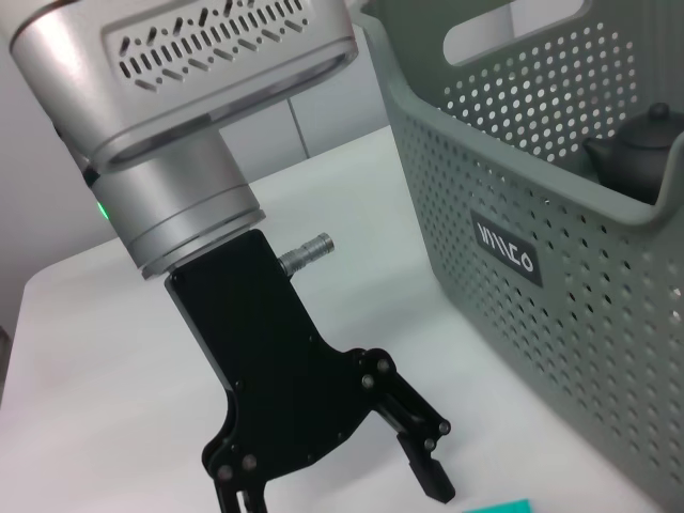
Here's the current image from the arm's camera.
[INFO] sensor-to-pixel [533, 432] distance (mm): 334
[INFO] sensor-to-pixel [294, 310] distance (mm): 265
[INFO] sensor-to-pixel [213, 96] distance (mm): 212
